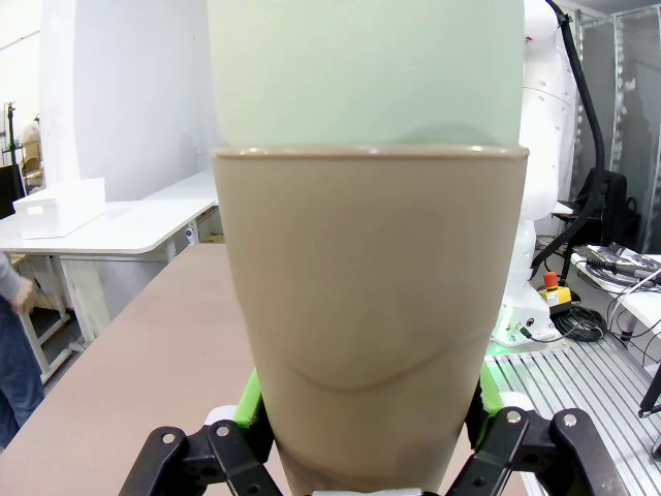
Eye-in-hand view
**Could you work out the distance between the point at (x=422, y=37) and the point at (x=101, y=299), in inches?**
They're about 86.1 inches apart.

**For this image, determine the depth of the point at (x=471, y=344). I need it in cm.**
Around 8.5 centimeters.

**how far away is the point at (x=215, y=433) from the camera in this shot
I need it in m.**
It's roughly 0.095 meters from the lens.

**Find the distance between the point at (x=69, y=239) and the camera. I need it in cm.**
Around 105.5 centimeters.

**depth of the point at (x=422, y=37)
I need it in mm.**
About 60 millimeters from the camera.

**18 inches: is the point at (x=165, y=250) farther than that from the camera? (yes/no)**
Yes

